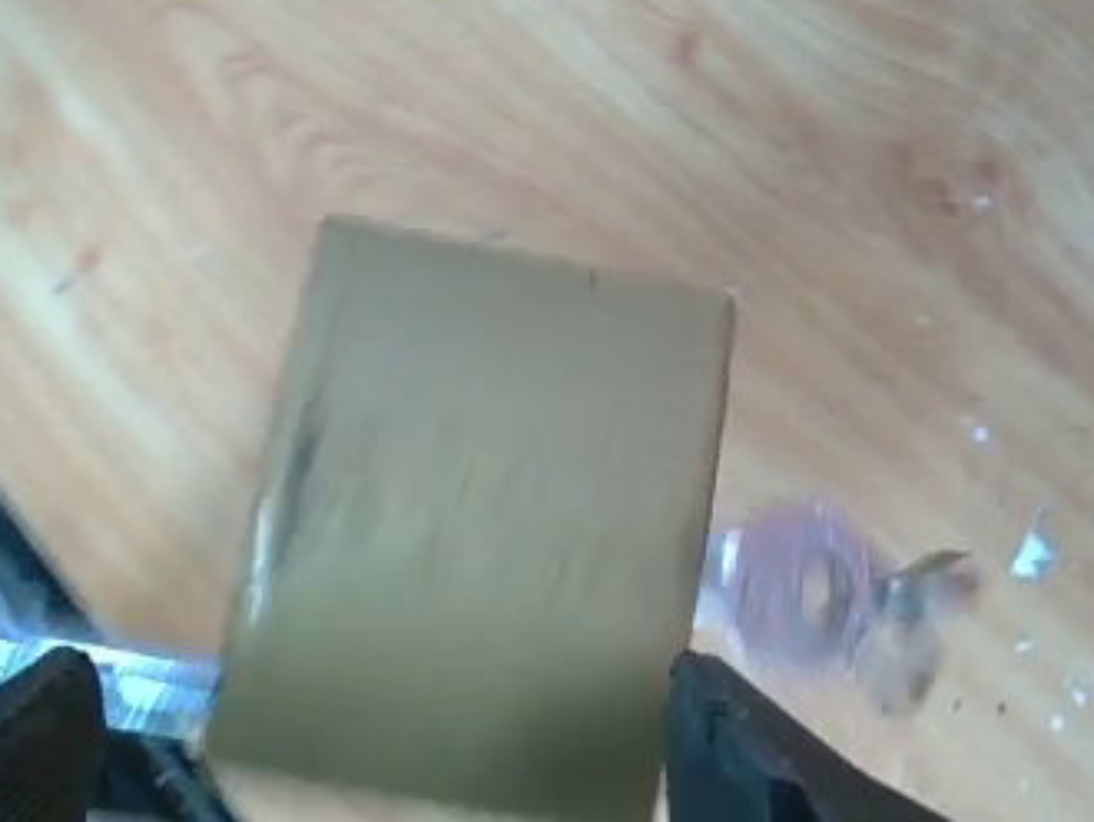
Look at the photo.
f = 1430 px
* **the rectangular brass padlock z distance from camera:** 159 mm
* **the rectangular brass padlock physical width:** 49 mm
